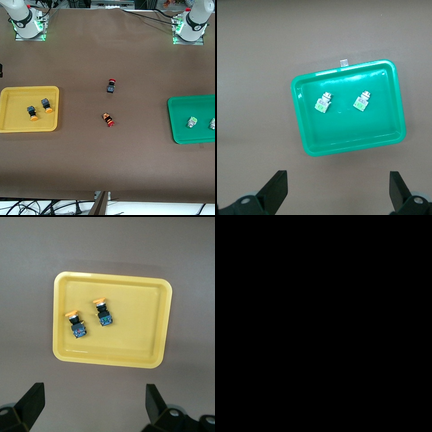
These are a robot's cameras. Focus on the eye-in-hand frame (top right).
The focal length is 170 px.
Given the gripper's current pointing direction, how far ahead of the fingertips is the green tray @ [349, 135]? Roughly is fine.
41 cm.
